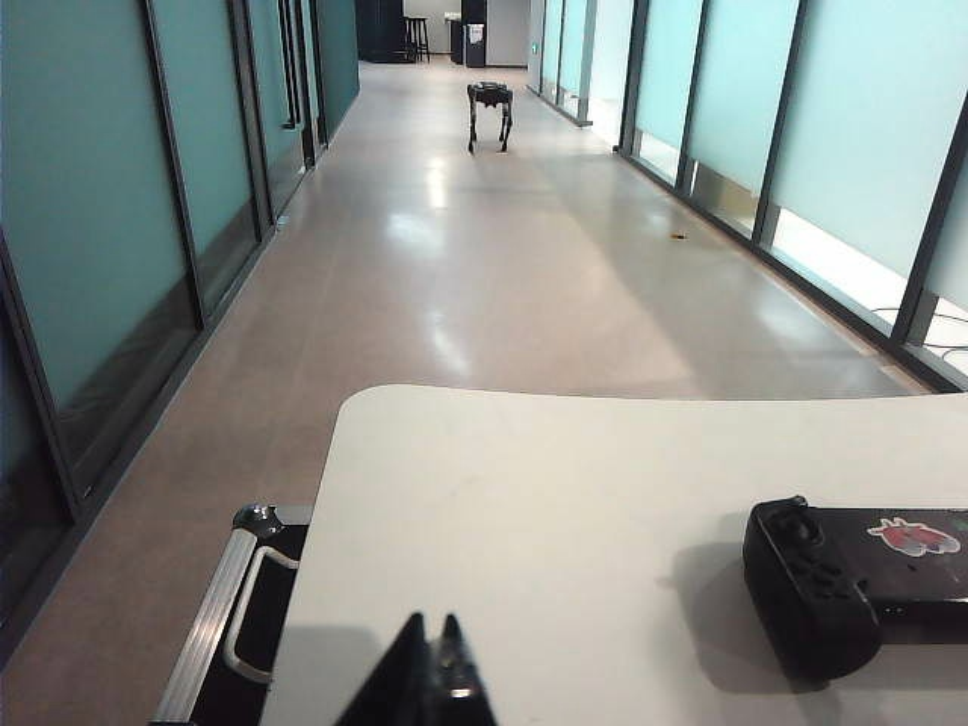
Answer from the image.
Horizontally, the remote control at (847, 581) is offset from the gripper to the right.
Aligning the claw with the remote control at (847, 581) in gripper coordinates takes 7.6 inches to the right and 7.8 inches down.
